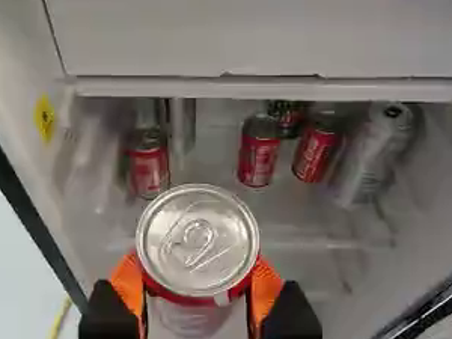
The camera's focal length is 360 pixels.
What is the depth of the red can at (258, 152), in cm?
54.0
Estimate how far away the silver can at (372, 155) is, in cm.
44.6
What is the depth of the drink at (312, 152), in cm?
52.3
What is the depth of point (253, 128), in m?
0.521
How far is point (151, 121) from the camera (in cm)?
53.0
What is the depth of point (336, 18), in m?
0.247
